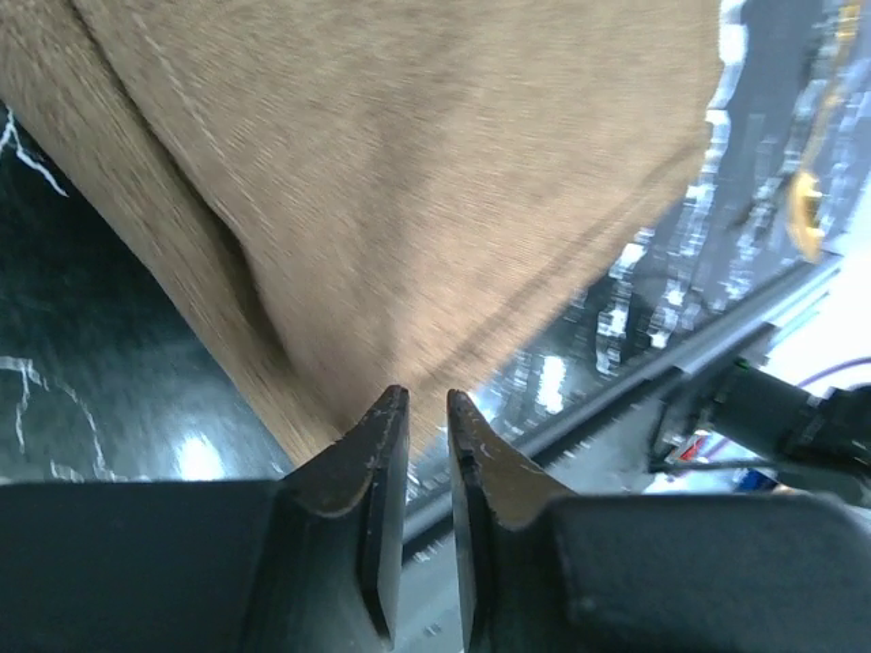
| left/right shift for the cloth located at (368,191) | Left 0.7in. |
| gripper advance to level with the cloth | 1.5in. |
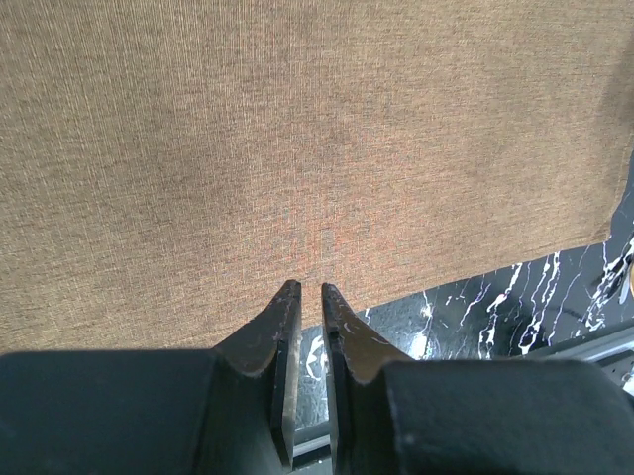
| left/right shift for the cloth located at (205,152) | Left 2.1in. |
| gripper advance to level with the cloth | 2.9in. |
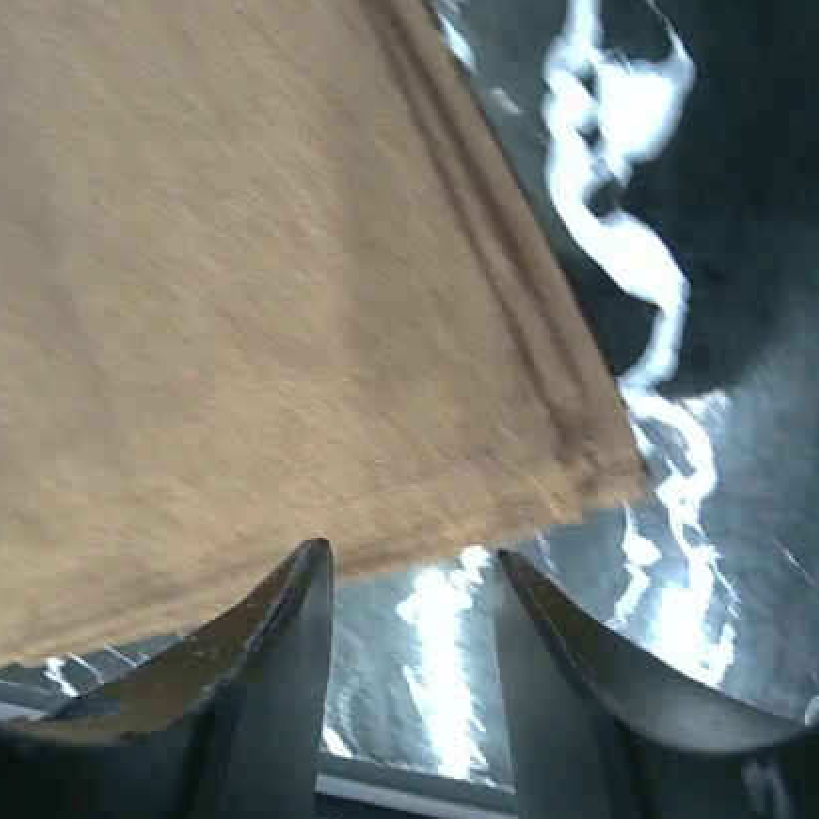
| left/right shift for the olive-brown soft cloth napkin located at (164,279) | Left 2.2in. |
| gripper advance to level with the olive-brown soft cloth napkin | 2.8in. |
